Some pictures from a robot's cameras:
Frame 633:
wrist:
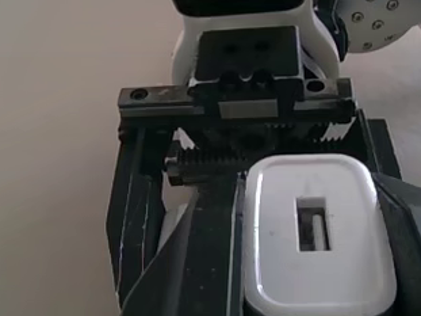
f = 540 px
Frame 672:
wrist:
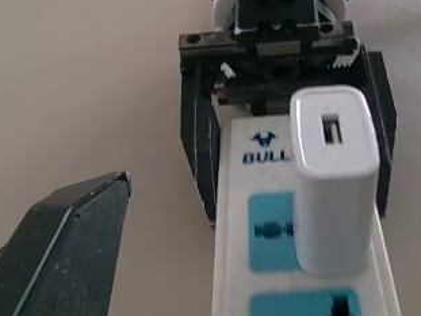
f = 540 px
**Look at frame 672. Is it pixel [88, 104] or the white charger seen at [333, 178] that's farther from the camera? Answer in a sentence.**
Comparing the white charger seen at [333, 178] and pixel [88, 104], the more distant object is pixel [88, 104].

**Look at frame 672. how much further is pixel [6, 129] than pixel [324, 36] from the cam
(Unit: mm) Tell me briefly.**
The range offset of pixel [6, 129] beyond pixel [324, 36] is 89 mm.

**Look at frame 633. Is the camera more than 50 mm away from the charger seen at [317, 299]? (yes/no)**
Yes.

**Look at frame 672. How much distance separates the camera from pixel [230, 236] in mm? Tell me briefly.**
The picture puts pixel [230, 236] at a depth of 172 mm.

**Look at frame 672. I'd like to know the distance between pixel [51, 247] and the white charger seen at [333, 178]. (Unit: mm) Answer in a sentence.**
The straight-line distance between pixel [51, 247] and the white charger seen at [333, 178] is 77 mm.

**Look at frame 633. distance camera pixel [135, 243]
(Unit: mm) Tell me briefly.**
The camera is separated from pixel [135, 243] by 163 mm.

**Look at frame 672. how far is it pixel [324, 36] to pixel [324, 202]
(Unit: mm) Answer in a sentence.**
Measured in 3D, the distance from pixel [324, 36] to pixel [324, 202] is 129 mm.

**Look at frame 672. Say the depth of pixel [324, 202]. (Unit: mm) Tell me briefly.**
The distance from the camera to pixel [324, 202] is 135 mm.

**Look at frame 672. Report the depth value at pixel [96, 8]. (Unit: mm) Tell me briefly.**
Pixel [96, 8] appears at a camera distance of 426 mm.

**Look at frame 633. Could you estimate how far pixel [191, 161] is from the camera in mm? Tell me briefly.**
The camera sees pixel [191, 161] at a depth of 201 mm.

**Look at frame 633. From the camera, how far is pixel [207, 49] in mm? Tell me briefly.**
From the lens, pixel [207, 49] is about 181 mm away.

